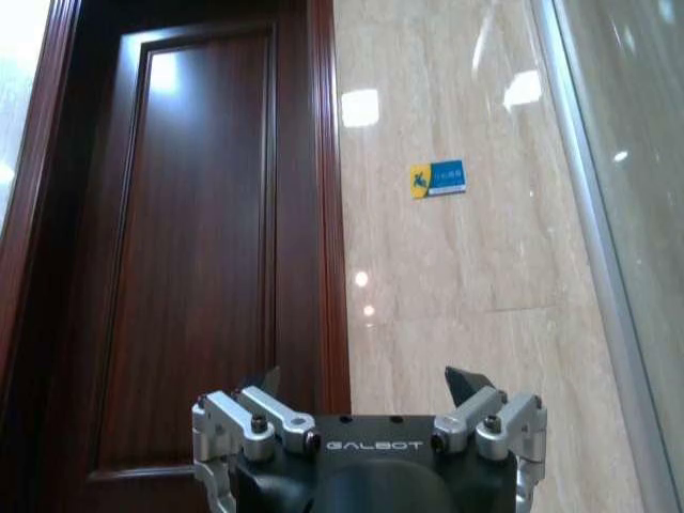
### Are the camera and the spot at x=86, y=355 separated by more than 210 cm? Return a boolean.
False

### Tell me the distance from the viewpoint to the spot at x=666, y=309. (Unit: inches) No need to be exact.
24 in

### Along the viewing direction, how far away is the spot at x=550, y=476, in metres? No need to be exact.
0.62 m

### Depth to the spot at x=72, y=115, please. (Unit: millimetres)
1010 mm

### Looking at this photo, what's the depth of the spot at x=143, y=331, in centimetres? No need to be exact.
90 cm

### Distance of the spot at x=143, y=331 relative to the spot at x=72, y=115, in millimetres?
545 mm

